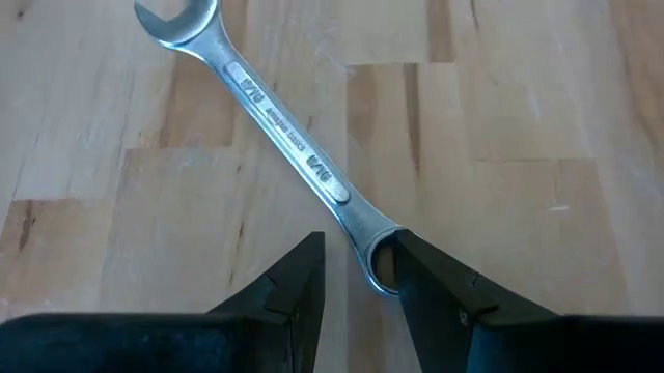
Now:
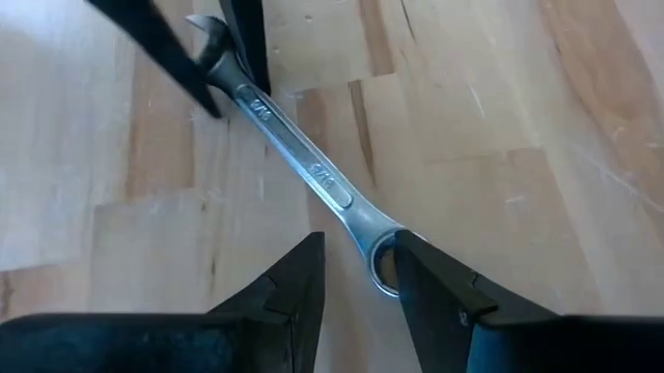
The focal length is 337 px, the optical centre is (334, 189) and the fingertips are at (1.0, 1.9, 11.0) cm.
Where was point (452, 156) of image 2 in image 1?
[501, 157]
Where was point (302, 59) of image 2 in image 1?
[358, 32]
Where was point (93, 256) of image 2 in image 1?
[119, 201]
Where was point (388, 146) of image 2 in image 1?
[436, 136]
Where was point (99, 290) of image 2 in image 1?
[121, 236]
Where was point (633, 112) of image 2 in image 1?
out of view
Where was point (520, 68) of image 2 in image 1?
[583, 78]
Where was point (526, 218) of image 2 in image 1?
[568, 228]
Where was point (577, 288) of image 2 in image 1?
[610, 303]
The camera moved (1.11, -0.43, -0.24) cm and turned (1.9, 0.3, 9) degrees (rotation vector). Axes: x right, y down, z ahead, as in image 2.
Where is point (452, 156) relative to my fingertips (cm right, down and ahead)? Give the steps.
In image 1: (501, 157)
Lens distortion: small
Without the rotation = (501, 157) rotated by (-1.9, -0.3, -9) degrees = (492, 143)
Disparity in x = 492 - 452 = 40 px
Pixels from centre = 492 - 334 = 158 px
Depth = (focal length * move right - pixels from centre * move ahead) / disparity = (337 * 1.11 - 158 * (-0.24)) / 40 = (374.07 - (-37.92)) / 40 = 411.99 / 40 = 10.3 cm
Right of the camera = (x - centre x) * depth / focal length = (452 - 334) * 10.3 / 337 = 3.6 cm
Down from the camera = (y - centre y) * depth / focal length = (156 - 189) * 10.3 / 337 = -1.0 cm
From the fingertips = (right, down, depth) - fingertips = (3.6, -1.0, 10.3) - (1.0, 1.9, 11.0) = (2.6, -2.9, -0.7) cm
Between the fingers? no
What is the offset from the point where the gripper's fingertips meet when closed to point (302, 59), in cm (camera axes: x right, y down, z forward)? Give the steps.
In image 1: (358, 32)
Lens distortion: small
Without the rotation = (358, 32) rotated by (-1.9, -0.3, -9) degrees = (332, 44)
Disparity in x = 332 - 302 = 30 px
Pixels from centre = 332 - 334 = -2 px
Depth = (focal length * move right - pixels from centre * move ahead) / disparity = (337 * 1.11 - (-2) * (-0.24)) / 30 = (374.07 - 0.48) / 30 = 373.59 / 30 = 12.5 cm
Right of the camera = (x - centre x) * depth / focal length = (302 - 334) * 12.5 / 337 = -1.2 cm
Down from the camera = (y - centre y) * depth / focal length = (59 - 189) * 12.5 / 337 = -4.8 cm
From the fingertips = (right, down, depth) - fingertips = (-1.2, -4.8, 12.5) - (1.0, 1.9, 11.0) = (-2.2, -6.7, 1.5) cm
Between the fingers? no
